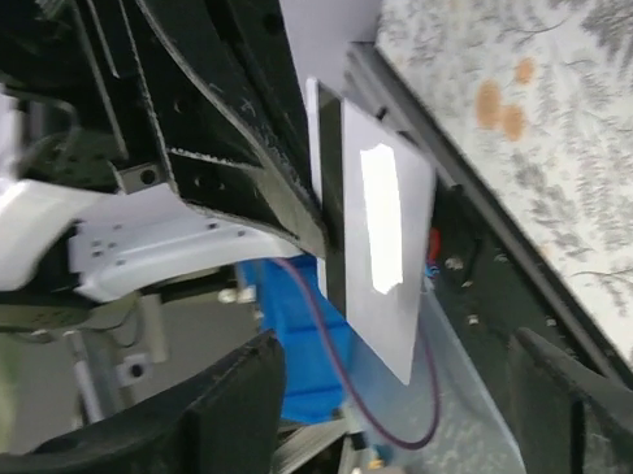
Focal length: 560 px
Operator: Between point (46, 133) and point (469, 24), what's the distance?
[a] 73.7 cm [b] 33.5 cm
Robot: b
Operator: How far is point (16, 38) from where the picture was taken?
[a] 17.1 cm [b] 39.2 cm [c] 25.9 cm
Robot: c
Operator: Check which of point (21, 442) and point (481, 74) is farther from the camera.
[a] point (21, 442) [b] point (481, 74)
Robot: a
Operator: Between point (469, 24) and point (631, 142), which is at greater depth?
[a] point (469, 24) [b] point (631, 142)
Robot: a
Operator: So how far away from us is point (92, 13) in this picture?
[a] 20.9 cm [b] 179.7 cm [c] 42.8 cm [d] 87.7 cm
Robot: a
Operator: How far does the camera sit from point (46, 133)?
[a] 32.2 cm [b] 59.9 cm [c] 111.4 cm [d] 17.3 cm
Robot: a
